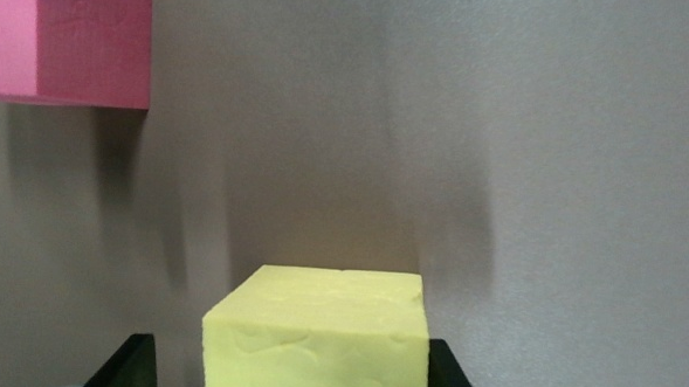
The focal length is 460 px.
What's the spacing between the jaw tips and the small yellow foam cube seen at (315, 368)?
roughly 1.8 inches
